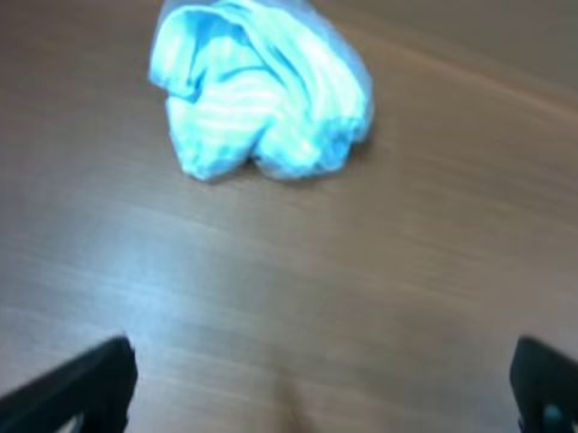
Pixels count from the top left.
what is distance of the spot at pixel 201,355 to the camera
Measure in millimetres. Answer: 220 mm
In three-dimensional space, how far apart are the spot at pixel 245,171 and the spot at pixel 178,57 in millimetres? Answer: 80 mm
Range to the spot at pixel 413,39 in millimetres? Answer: 298 mm
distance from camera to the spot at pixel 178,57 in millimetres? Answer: 246 mm
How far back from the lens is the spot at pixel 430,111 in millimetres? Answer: 279 mm
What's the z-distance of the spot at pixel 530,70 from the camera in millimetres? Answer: 295 mm
